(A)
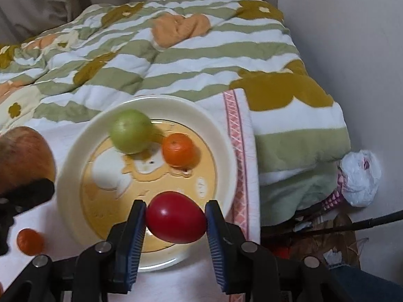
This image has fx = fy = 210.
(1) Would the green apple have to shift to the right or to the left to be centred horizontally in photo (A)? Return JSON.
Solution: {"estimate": "right"}
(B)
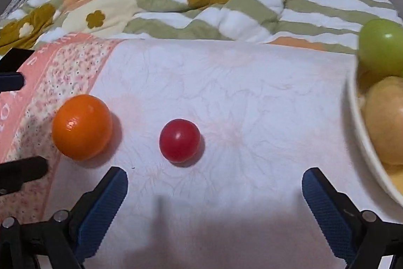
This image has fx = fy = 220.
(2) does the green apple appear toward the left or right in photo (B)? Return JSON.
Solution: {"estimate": "right"}
